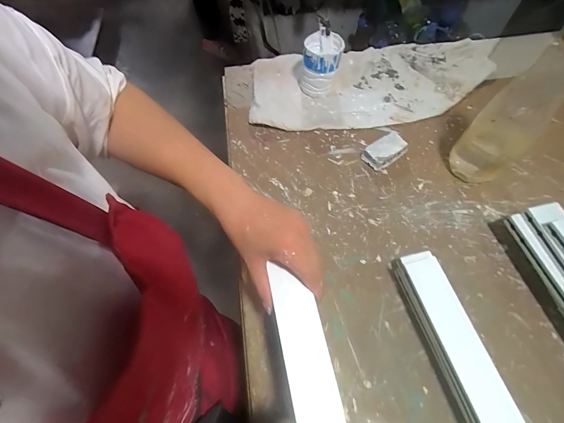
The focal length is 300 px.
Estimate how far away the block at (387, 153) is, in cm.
47.4
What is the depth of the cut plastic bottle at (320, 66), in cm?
53.1
